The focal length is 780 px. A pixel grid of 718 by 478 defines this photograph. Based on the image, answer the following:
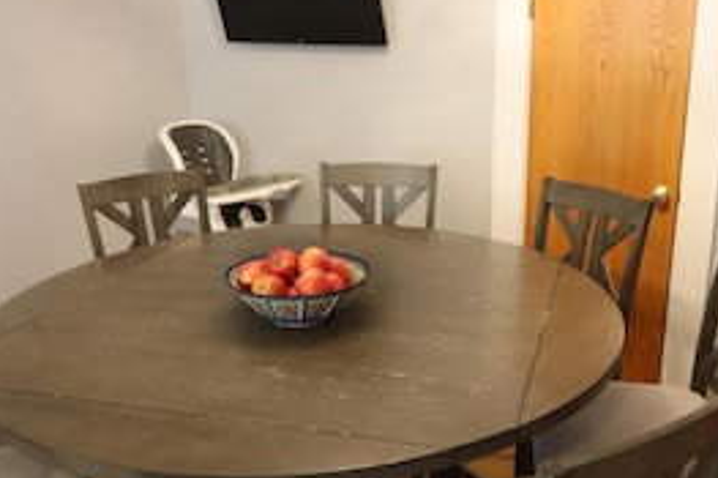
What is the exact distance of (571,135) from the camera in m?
2.92

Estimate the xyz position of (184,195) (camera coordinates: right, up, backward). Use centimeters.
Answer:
(-62, 15, -293)

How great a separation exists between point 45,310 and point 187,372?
0.57 metres

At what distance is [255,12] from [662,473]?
3.07 metres

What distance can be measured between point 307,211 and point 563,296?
2047mm

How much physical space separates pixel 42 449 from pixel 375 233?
1.44 m

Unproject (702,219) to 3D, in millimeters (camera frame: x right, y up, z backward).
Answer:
(1239, 64, -2693)

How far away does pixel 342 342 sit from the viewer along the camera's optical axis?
1.71m

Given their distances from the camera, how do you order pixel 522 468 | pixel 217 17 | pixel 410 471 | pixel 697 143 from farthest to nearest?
pixel 217 17 > pixel 697 143 > pixel 522 468 > pixel 410 471

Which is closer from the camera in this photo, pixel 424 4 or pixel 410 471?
pixel 410 471

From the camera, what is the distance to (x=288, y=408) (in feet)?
4.70

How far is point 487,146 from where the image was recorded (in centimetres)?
315

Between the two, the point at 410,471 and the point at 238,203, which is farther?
the point at 238,203

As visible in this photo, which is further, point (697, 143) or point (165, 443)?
point (697, 143)

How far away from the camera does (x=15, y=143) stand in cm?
338

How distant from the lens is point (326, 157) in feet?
12.1

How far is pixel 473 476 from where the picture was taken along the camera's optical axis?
2.49 meters

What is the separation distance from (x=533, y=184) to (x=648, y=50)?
66 cm

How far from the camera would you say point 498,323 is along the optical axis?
1776 mm

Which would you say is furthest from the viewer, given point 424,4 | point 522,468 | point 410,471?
point 424,4

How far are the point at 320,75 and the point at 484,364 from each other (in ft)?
7.55

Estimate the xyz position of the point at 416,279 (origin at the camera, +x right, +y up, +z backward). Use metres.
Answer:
(0.16, -0.12, -2.10)

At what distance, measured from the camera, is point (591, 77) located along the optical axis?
282 centimetres
